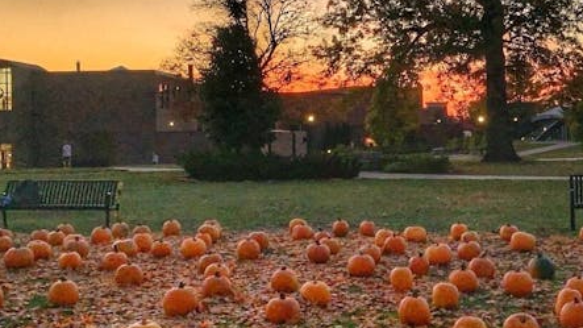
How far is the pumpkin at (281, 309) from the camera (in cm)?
655.1
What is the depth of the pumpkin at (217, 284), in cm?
750.4
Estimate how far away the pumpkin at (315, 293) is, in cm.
717.6
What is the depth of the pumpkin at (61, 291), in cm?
709.0
